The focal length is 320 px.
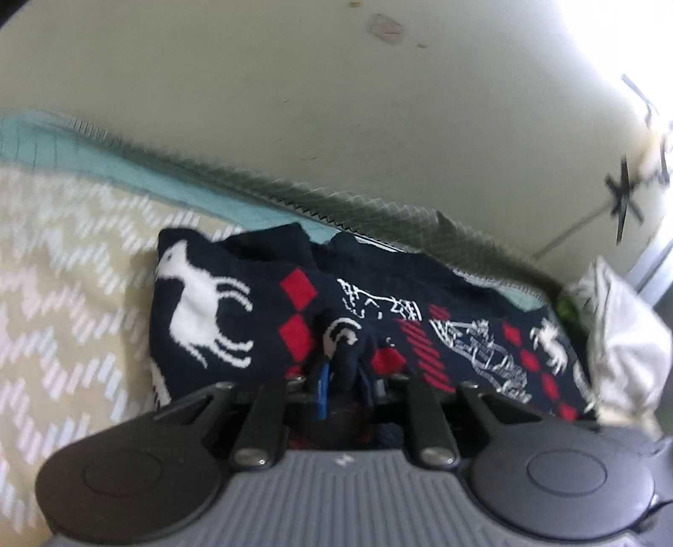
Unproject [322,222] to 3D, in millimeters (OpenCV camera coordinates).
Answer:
(-14, -50, 302)

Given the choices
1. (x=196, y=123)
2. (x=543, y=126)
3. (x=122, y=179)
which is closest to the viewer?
(x=122, y=179)

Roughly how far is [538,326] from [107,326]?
0.351 m

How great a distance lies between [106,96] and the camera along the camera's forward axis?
20.6 centimetres

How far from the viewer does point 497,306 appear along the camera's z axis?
0.284 m

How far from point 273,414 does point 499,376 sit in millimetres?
184

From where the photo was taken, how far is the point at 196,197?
0.230 metres

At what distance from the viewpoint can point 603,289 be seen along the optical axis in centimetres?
34.7

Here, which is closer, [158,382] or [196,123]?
[158,382]

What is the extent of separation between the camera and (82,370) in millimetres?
94

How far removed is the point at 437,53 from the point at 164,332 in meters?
0.319

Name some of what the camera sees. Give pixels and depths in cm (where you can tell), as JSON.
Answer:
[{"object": "navy sweater", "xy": [235, 311], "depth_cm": 14.0}, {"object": "crumpled white cloth", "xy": [619, 329]}, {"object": "teal sheet", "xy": [124, 167], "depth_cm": 21.6}, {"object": "cream wall", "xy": [336, 104], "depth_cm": 26.6}, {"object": "pale zigzag-patterned blanket", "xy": [61, 295]}]

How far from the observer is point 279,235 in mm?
193

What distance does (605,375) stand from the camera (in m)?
0.287

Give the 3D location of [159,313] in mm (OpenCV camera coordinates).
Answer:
(-76, 16, 119)

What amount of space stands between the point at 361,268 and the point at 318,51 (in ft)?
0.652

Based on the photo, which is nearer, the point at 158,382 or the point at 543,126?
the point at 158,382

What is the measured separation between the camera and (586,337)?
1.148 ft
